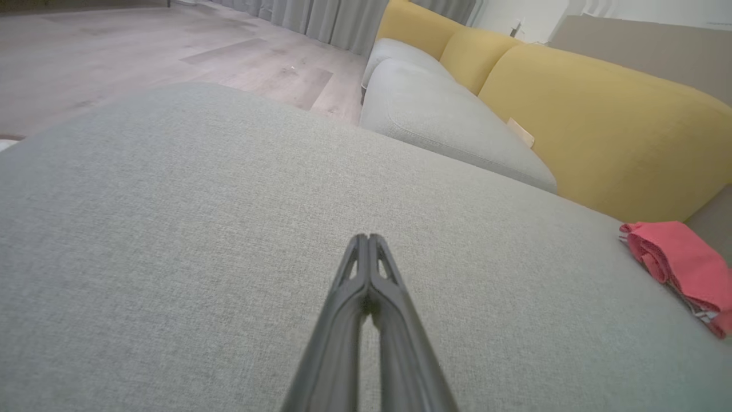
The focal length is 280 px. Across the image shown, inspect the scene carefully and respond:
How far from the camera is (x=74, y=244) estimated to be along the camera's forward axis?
0.17m

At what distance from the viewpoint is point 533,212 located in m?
0.41

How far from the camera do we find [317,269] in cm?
21.6

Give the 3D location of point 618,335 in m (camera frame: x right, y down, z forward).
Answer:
(0.256, 0.119, 0.270)

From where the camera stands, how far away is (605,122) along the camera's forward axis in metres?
0.75

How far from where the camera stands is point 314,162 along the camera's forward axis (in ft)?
1.06

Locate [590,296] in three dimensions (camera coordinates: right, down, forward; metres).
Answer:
(0.247, 0.087, 0.297)

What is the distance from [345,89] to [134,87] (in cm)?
130.6

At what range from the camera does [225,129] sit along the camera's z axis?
324 mm

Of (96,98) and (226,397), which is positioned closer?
(226,397)

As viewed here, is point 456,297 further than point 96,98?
No

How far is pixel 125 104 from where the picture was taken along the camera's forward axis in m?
0.32

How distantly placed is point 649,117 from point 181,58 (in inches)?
77.78

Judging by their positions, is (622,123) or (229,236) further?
(622,123)

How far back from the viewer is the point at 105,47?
127.2cm

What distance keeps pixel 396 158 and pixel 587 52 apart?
1.55 m

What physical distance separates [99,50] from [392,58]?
1.45 metres

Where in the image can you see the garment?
[683,265]
